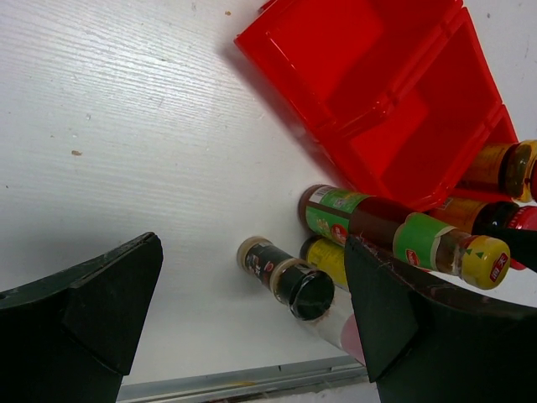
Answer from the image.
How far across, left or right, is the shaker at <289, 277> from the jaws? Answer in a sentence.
In the left-right direction, the shaker at <289, 277> is displaced from the claw by 1.1 in right.
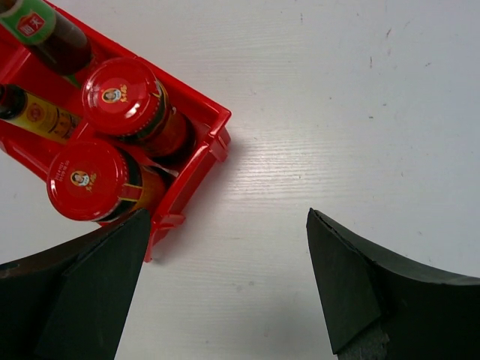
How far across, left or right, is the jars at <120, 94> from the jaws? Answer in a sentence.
In the left-right direction, the jars at <120, 94> is displaced from the claw by 3.5 in left.
